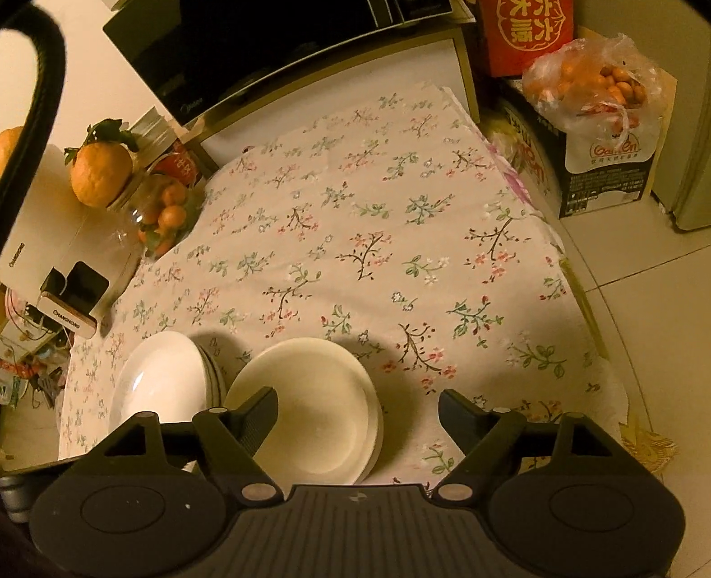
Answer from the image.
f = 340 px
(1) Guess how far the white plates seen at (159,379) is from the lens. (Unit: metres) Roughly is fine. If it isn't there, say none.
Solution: The camera is separated from the white plates seen at (159,379) by 0.28 metres.
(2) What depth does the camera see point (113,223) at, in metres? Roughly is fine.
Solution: In this image, the depth of point (113,223) is roughly 0.42 metres.
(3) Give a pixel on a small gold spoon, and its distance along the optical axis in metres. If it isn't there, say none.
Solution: none
